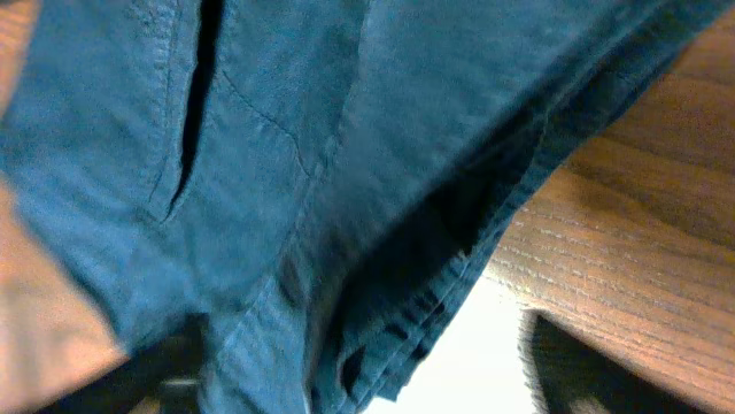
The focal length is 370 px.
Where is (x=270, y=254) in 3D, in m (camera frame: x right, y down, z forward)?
(-0.047, 0.025, 0.186)

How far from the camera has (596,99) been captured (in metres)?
0.121

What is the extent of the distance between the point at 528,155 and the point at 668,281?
6.1 centimetres

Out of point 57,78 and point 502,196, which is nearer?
point 502,196

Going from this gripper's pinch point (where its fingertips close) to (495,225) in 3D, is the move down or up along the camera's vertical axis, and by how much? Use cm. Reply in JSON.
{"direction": "up", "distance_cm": 2.7}

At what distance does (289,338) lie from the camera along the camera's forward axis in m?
0.182

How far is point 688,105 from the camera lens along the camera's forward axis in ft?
0.387

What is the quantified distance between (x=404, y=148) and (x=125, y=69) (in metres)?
0.188

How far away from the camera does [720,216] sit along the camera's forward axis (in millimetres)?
116

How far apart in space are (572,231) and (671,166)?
3.6 cm

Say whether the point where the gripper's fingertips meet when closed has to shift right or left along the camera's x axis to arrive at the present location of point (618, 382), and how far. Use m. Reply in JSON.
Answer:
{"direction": "right", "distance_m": 0.044}

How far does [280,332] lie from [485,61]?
15.1 centimetres

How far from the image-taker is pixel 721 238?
4.55 inches

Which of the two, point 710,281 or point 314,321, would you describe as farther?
point 314,321

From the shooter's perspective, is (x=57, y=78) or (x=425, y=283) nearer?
(x=425, y=283)

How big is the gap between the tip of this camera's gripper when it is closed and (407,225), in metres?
0.058

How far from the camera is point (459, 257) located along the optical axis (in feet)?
0.452

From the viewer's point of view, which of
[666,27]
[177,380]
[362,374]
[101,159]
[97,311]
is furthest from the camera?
[97,311]

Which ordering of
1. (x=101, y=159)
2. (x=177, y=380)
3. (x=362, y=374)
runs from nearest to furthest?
(x=177, y=380) → (x=362, y=374) → (x=101, y=159)

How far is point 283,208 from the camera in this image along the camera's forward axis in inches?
7.13

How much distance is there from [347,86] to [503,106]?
2.49 inches

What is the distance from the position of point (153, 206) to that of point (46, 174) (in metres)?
0.125

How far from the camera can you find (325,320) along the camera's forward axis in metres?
0.160

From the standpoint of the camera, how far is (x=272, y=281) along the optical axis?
0.610ft

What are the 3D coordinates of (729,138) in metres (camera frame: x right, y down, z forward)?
(0.113, -0.021, 0.114)

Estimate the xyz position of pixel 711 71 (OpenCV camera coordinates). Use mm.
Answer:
(108, -42, 115)

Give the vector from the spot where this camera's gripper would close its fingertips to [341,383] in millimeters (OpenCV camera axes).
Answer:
(-9, 40, 62)
